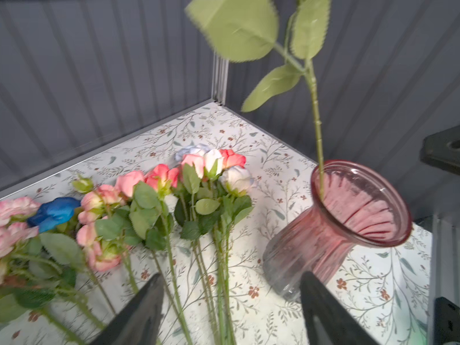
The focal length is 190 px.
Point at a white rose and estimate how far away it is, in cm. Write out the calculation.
Position in the image: (236, 178)
Opposite edges: (227, 169), (247, 190)
Apparent size = √((247 − 227)² + (190 − 169)²) = 29 px
True size ≈ 5.8 cm
Depth = focal length × true size / apparent size = 190 × 5.8 / 29 = 38.0 cm
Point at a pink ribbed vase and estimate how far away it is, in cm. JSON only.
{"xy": [362, 214], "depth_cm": 22.5}
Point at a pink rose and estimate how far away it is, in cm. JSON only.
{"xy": [129, 180], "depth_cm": 38.4}
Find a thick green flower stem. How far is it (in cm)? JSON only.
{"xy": [46, 313], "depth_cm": 26.9}
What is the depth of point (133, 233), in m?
0.333
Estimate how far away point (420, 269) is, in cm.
38.5
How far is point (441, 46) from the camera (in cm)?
35.0
